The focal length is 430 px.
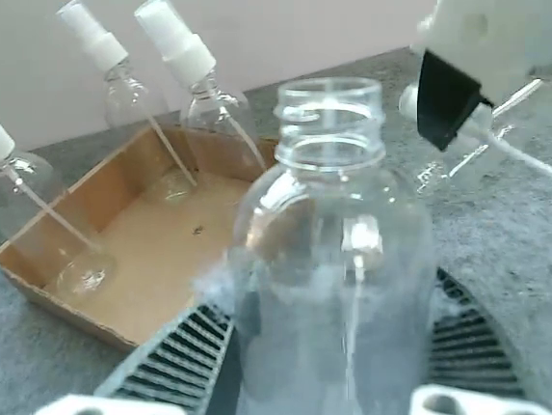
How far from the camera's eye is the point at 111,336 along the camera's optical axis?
215 mm

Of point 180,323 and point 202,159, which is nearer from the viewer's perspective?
point 180,323

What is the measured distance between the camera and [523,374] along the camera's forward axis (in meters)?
0.08

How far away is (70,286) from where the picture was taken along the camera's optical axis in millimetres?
287

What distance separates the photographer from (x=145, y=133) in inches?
11.75

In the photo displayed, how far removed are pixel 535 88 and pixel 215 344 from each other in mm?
343

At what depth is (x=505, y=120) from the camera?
0.32 metres

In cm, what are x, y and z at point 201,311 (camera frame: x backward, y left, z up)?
(-10.9, 1.9, -2.6)

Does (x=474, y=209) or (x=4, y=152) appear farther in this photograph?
(x=474, y=209)

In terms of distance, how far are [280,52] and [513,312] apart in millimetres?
308

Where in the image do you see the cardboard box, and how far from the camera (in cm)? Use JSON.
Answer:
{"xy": [154, 253], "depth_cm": 29.5}

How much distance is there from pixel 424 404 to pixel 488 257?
18.4 cm

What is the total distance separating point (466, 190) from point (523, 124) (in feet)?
0.27

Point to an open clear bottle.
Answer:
(332, 262)

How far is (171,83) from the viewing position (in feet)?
1.39

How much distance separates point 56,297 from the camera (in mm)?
283

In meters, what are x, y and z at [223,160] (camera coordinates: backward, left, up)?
(-0.261, 0.031, 0.028)

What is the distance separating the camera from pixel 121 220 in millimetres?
330

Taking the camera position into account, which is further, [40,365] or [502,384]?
[40,365]
